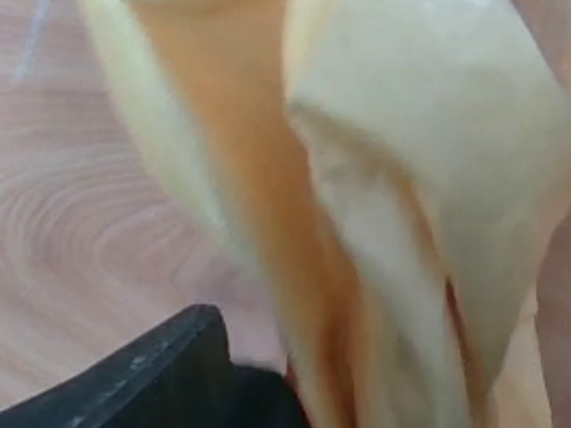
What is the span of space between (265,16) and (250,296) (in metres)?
0.10

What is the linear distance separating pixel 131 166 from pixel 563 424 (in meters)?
0.12

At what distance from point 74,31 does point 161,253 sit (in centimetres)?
5.8

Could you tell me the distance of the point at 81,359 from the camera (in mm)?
245

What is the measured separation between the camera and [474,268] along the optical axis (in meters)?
0.11

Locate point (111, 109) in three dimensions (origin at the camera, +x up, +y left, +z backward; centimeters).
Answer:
(2.5, 4.0, -23.5)

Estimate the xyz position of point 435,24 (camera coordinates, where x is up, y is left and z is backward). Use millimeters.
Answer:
(20, -16, -98)

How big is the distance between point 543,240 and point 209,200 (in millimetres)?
48

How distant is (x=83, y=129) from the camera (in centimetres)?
23.9

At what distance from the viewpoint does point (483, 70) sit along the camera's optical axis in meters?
0.10

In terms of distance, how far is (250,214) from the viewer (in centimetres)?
13.5

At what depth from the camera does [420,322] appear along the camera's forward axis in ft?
0.39

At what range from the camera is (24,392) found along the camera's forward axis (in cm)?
25.3

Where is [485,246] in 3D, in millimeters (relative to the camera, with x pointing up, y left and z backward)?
(-4, -24, -110)

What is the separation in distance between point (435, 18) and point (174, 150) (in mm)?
50

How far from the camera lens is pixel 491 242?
0.11 m

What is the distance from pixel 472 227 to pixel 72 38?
155 millimetres

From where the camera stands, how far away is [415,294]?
11.7 centimetres
